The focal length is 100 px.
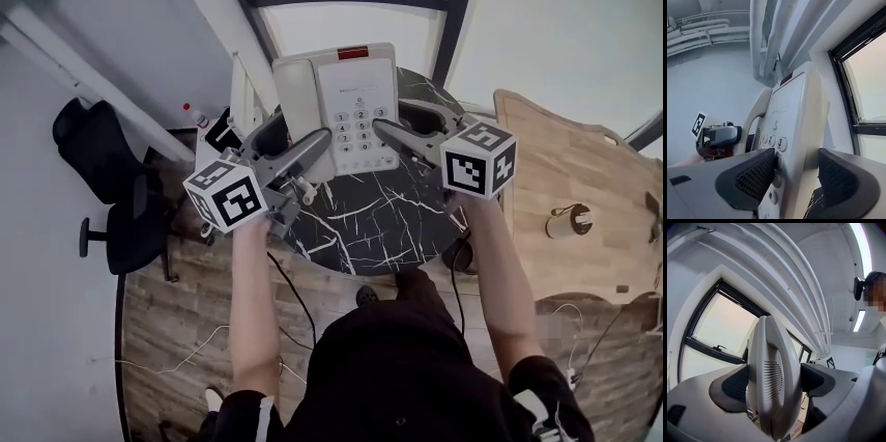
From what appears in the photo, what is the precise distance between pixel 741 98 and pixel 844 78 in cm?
161.1

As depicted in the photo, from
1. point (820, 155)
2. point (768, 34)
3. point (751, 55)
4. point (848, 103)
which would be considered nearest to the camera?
point (820, 155)

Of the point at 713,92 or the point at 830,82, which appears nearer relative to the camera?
the point at 830,82

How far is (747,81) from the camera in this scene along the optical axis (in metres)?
1.847

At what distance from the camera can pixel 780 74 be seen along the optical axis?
148.5 cm

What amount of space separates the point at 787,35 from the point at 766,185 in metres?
1.324

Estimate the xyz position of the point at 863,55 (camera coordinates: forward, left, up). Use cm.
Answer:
(62.0, -75.3, 48.0)

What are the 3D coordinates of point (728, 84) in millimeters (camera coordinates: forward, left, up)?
(1775, 877, 436)

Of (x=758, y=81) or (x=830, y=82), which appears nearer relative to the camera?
(x=830, y=82)

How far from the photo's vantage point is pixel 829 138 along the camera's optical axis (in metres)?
0.877

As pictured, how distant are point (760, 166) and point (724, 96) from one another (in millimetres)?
1905

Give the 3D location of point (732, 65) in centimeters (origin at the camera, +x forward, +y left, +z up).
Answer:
(182.3, 85.3, 81.6)

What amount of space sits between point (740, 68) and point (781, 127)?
2.030 metres

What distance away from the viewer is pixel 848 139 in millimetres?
874

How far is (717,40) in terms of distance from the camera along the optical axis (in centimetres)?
150.6

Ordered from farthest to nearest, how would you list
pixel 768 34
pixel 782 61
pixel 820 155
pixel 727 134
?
pixel 768 34 → pixel 782 61 → pixel 727 134 → pixel 820 155

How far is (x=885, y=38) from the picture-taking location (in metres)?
0.381

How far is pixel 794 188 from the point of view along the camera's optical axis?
0.083 metres

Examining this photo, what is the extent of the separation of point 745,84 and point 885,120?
2.028m

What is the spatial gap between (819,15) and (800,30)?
0.275m

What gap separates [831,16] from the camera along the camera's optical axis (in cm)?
49.3

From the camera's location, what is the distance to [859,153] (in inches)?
33.35

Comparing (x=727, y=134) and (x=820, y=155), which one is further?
(x=727, y=134)
